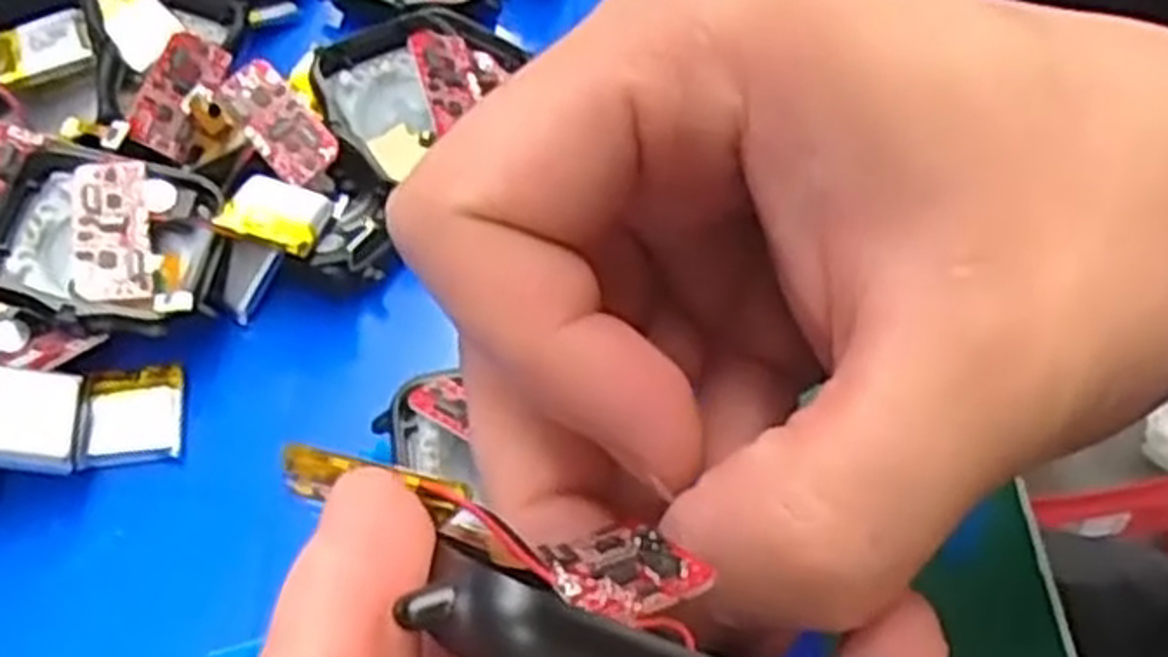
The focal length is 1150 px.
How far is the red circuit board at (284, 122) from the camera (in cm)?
25.6
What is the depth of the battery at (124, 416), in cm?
22.8
